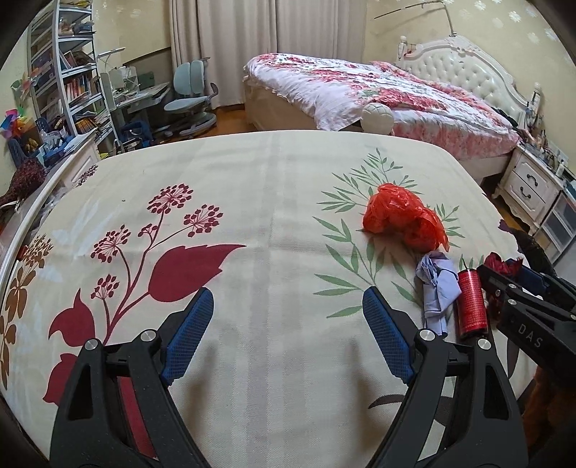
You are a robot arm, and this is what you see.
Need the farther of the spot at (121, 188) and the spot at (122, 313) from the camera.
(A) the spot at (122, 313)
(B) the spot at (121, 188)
B
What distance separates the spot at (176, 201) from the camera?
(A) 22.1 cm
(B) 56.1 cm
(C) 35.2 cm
A
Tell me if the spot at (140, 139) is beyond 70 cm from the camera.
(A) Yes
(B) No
A
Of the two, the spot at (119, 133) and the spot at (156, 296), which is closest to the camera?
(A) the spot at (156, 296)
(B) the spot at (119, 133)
A
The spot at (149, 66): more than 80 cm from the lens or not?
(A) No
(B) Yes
B
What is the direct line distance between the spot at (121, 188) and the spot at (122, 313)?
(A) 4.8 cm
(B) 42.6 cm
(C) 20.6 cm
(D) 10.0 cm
C
